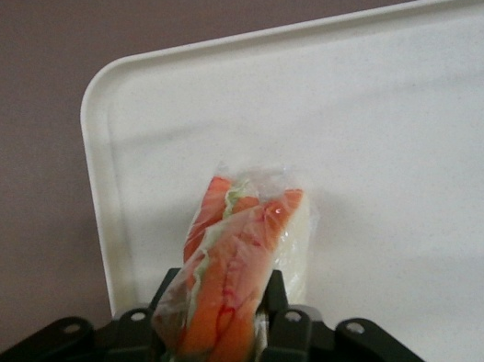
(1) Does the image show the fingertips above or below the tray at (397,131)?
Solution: below
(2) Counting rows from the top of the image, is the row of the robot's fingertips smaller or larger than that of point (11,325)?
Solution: smaller
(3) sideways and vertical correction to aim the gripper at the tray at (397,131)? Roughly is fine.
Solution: right: 9 cm, then up: 7 cm
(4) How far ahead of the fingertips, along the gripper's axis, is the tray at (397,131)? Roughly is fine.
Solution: roughly 4 cm
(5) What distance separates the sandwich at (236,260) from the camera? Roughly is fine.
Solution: roughly 14 cm
